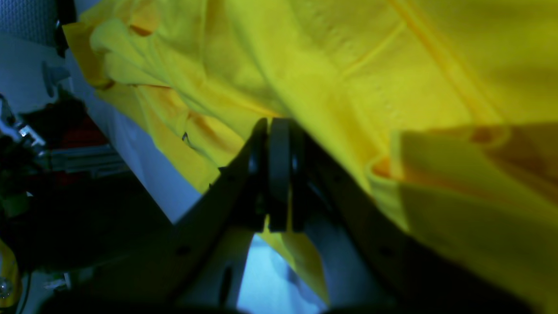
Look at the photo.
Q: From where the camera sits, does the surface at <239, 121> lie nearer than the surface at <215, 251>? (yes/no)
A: No.
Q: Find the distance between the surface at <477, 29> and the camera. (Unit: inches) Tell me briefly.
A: Looks like 2.7 inches.
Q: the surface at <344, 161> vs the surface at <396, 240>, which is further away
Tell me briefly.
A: The surface at <344, 161> is the farther one.
